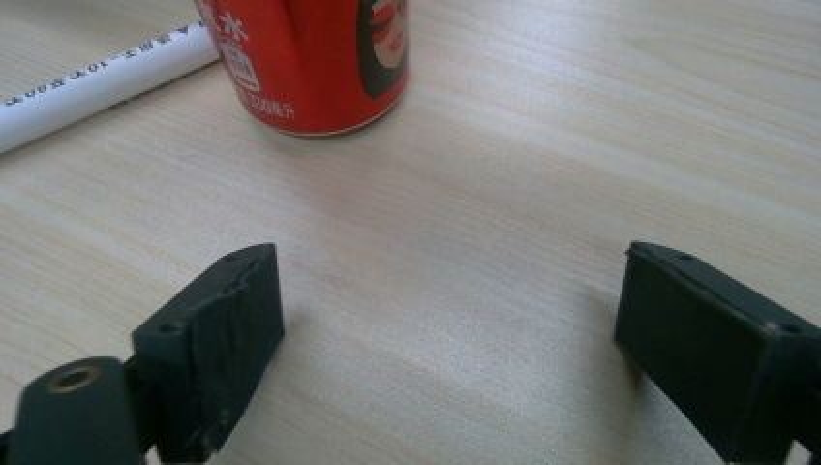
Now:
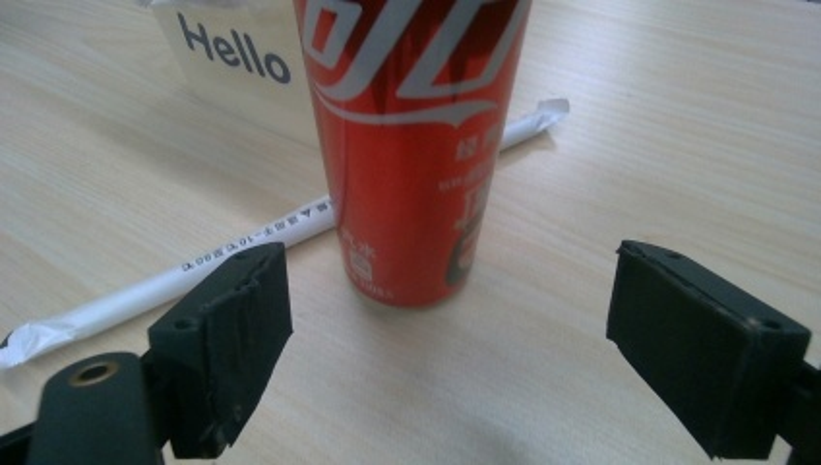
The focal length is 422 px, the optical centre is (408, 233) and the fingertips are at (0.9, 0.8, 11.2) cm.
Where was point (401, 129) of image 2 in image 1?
out of view
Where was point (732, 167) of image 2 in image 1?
out of view
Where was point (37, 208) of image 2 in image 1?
out of view
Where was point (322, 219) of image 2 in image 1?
[203, 42]
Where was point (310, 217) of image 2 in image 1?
[187, 36]
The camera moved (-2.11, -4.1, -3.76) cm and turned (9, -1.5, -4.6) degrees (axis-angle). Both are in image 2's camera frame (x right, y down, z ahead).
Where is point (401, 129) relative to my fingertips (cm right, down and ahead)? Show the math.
In image 1: out of view, so can't triangulate
Depth by eye ≈ 10.7 cm
Right of the camera = (x - centre x) · depth / focal length = (401 - 408) · 10.7 / 422 = -0.2 cm
Down from the camera = (y - centre y) · depth / focal length = (129 - 233) · 10.7 / 422 = -2.6 cm
Offset = (right, down, depth) - fingertips = (-0.2, -2.6, 10.7) - (0.9, 0.8, 11.2) = (-1.1, -3.4, -0.5) cm
Is that point where the fingertips would close? no
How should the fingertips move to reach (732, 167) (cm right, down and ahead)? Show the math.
In image 1: out of view, so can't triangulate
Depth by eye ≈ 22.9 cm
Right of the camera ≈ 17.8 cm
Down from the camera ≈ -3.6 cm
Offset = (right, down, depth) - fingertips = (17.8, -3.6, 22.9) - (0.9, 0.8, 11.2) = (16.9, -4.4, 11.7) cm
Is that point where the fingertips would close? no
